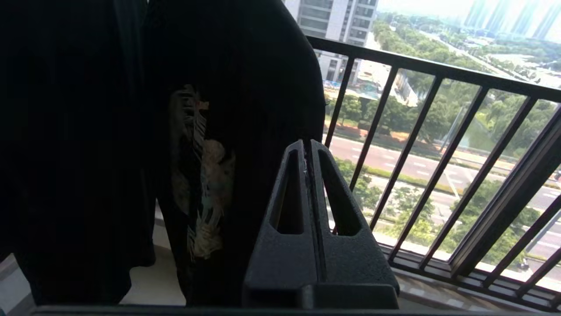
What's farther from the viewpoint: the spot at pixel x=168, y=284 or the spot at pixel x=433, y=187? the spot at pixel x=168, y=284
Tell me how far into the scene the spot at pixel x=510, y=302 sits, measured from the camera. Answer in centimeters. 107.7cm
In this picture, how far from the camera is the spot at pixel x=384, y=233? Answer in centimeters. 116.3cm
